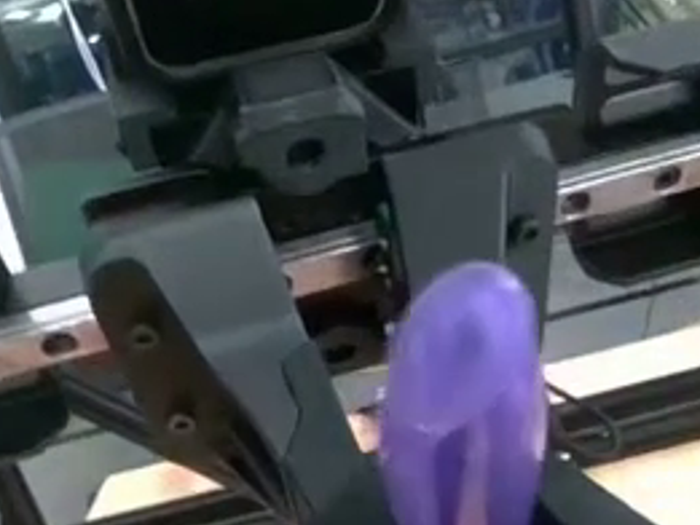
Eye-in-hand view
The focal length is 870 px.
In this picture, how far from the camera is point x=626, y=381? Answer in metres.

around 0.737 m

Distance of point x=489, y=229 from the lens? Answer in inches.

around 5.7 in

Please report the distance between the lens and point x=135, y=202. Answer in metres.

around 0.154 m

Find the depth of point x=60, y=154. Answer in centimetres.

around 263.2 cm

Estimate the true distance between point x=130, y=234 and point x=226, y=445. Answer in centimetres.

around 3.9 cm

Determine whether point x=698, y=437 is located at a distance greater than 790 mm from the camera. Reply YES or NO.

NO

